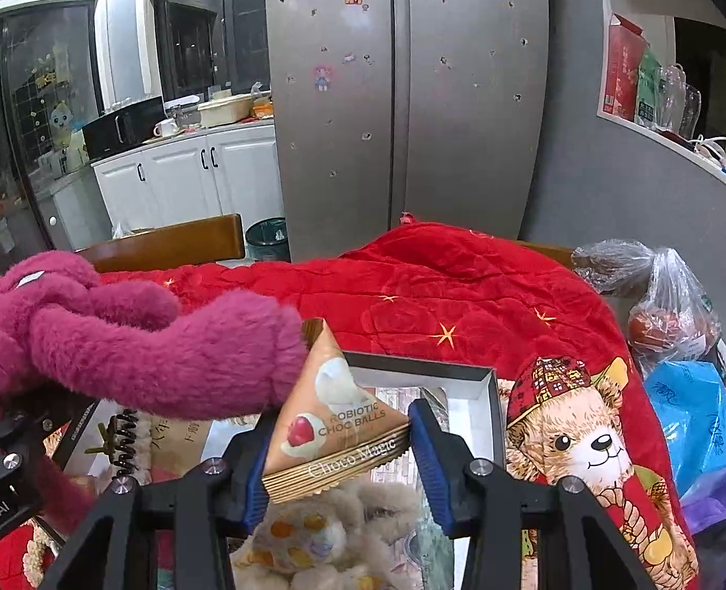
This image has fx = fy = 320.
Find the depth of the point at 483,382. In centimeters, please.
21.6
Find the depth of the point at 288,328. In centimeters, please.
9.8
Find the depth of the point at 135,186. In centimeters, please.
143.0
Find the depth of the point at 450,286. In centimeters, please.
33.7
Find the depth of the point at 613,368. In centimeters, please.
23.1
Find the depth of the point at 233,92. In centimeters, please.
146.0
